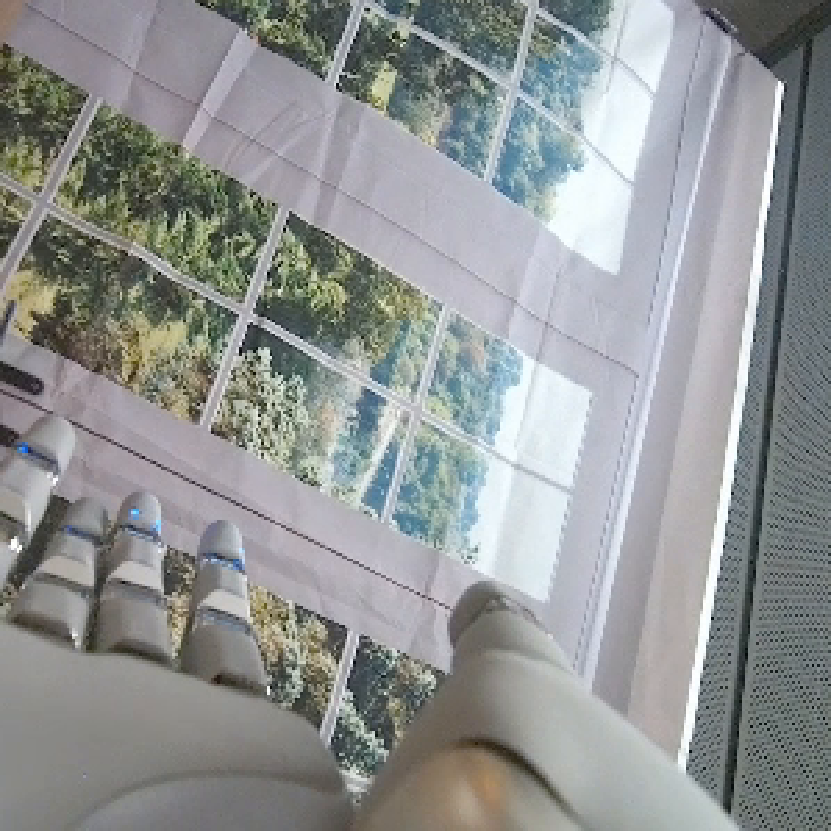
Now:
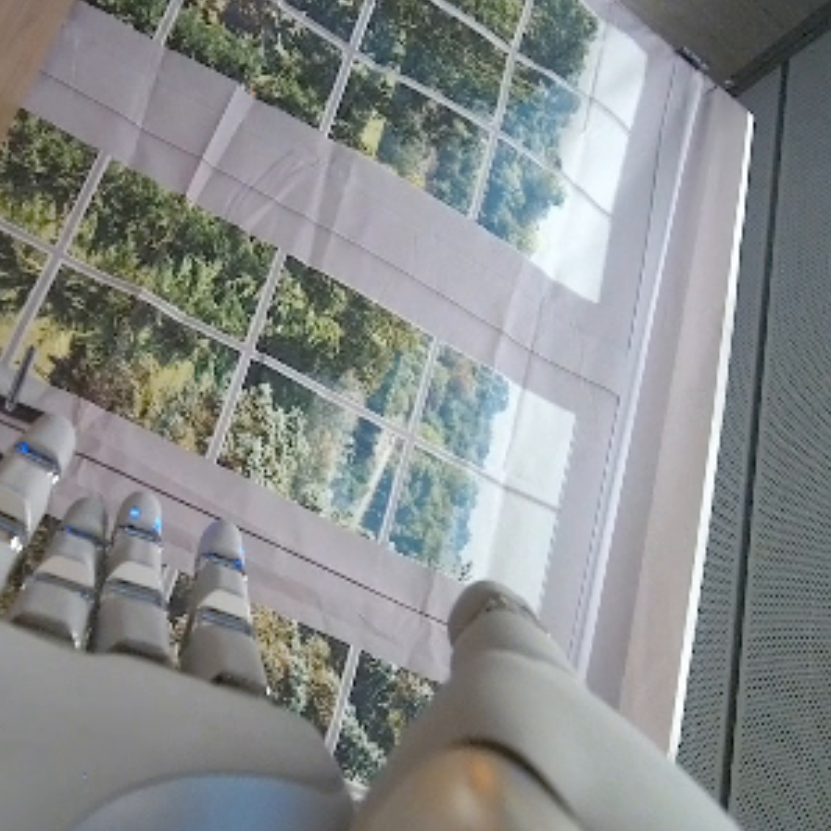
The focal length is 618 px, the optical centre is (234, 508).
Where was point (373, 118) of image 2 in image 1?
[384, 70]
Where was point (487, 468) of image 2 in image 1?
[498, 445]
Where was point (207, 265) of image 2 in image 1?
[203, 220]
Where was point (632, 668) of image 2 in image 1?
[643, 658]
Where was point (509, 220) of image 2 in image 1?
[526, 184]
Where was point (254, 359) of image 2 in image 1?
[252, 323]
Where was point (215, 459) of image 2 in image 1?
[208, 428]
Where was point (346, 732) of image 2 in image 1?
[343, 720]
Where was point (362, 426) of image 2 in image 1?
[367, 397]
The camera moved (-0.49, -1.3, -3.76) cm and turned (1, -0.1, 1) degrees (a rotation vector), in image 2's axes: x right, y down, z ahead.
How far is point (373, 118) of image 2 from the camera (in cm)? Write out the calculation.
Match in image 1: (384, 70)
Lens distortion: small, but non-square pixels can throw off triangulation
Depth by eye ≈ 72.4 cm
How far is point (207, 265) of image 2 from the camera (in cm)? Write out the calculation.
Match in image 1: (203, 220)
Lens distortion: small, but non-square pixels can throw off triangulation
Depth by eye ≈ 62.9 cm
